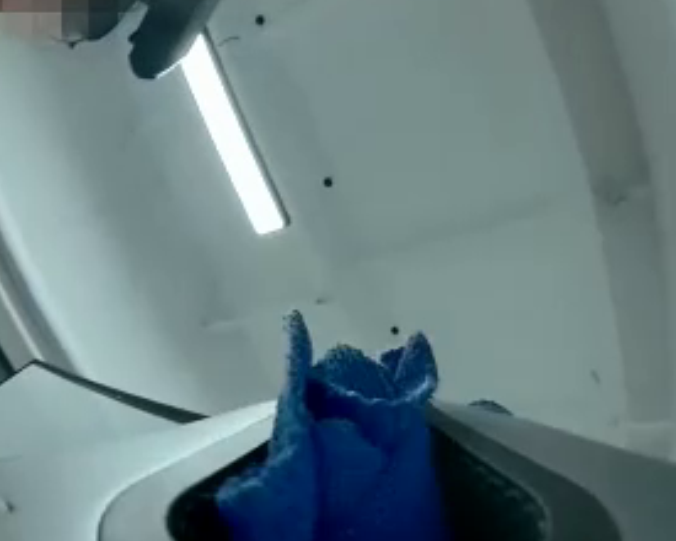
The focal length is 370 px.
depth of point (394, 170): 1.918 meters
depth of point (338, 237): 2.274 meters
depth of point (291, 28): 1.770 meters
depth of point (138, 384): 2.423 meters
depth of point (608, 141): 1.369 meters
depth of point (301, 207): 2.288 meters
